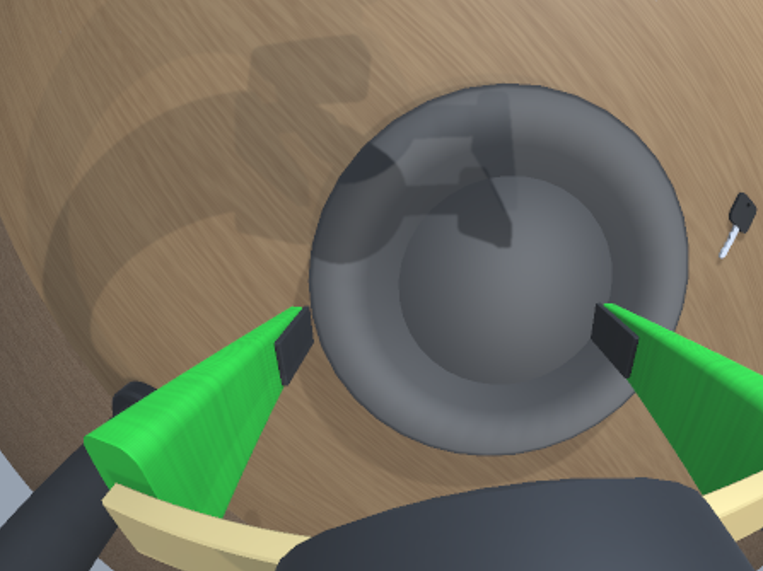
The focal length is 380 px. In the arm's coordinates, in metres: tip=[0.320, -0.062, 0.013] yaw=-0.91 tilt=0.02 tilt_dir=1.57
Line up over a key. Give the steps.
Key: pixel (739, 219)
Going straight down, the gripper lands at: (447, 265)
Offset right in the picture ≈ 0.220 m
Offset up in the picture ≈ 0.034 m
Picture right, in the arm's axes = (cos(yaw), sin(yaw)) = (cos(-0.91), sin(-0.91)) = (0.614, -0.790)
Picture up, in the arm's axes = (-sin(yaw), cos(yaw)) = (0.790, 0.614)
Move = offset right × picture right + offset up × picture up = 0.220 × (0.614, -0.790) + 0.034 × (0.790, 0.614) = (0.162, -0.153) m
Goal = tip + move = (0.320, -0.062) + (0.162, -0.153) = (0.482, -0.215) m
Length of the move = √(0.162² + (-0.153)²) = 0.223 m
Lined up already (within 0.02 m)? 0.223 ≥ 0.02, so no
